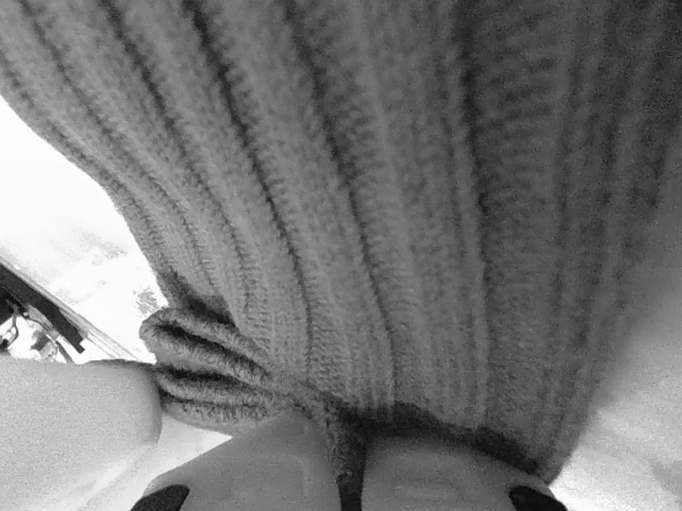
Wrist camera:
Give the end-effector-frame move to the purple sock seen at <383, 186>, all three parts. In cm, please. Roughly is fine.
0 centimeters to the right, then 6 centimeters up, then 2 centimeters back.
